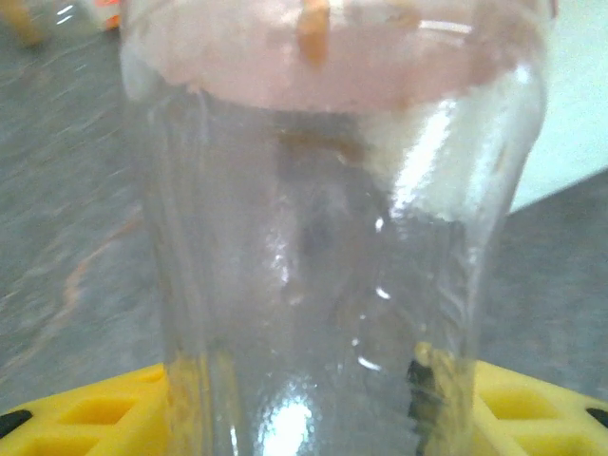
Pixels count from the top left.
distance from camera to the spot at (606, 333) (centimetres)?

Approx. 37.0 centimetres.

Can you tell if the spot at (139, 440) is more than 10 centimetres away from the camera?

No.

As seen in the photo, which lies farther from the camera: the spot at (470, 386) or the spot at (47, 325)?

The spot at (47, 325).

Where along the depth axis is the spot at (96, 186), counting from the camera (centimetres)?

Approx. 30.6 centimetres.

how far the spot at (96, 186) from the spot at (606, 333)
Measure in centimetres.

Approx. 49.9 centimetres.

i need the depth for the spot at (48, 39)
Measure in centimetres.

Approx. 34.9 centimetres.

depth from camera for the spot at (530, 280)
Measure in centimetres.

Approx. 37.3 centimetres.

